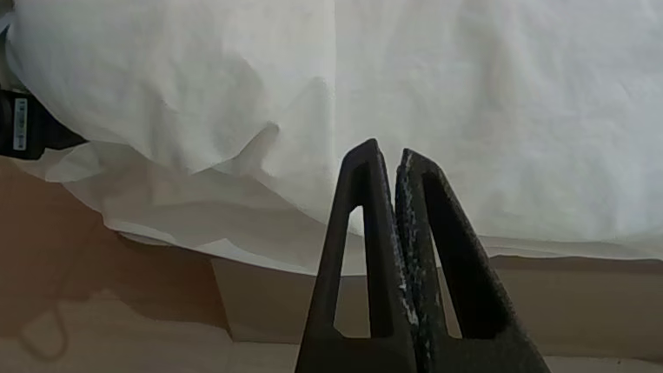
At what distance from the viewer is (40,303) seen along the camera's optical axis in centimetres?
88.9

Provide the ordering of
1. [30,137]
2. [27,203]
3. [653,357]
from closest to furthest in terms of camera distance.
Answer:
[30,137], [653,357], [27,203]

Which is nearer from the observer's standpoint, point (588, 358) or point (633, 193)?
point (633, 193)

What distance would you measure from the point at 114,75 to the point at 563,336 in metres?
0.656

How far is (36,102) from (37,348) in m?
0.550

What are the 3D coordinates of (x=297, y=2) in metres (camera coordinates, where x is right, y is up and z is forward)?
(-0.022, 0.120, 0.368)

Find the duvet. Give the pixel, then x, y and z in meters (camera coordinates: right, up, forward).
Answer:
(490,49), at (0.108, 0.092, 0.375)

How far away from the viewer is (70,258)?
0.948 meters

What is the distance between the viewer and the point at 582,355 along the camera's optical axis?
78.0 centimetres

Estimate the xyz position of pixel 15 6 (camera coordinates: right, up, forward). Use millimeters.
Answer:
(-208, 119, 378)

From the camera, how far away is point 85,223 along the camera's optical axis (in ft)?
3.282

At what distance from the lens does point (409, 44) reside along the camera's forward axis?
38.4cm

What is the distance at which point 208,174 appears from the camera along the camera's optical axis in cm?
43.4

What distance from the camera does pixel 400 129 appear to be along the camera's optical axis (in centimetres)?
39.3

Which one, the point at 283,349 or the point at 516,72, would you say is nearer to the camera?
the point at 516,72

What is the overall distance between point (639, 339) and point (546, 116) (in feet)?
1.713

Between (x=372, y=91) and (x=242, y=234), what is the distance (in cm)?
20.6

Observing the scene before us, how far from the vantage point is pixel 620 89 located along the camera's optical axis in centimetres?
37.3
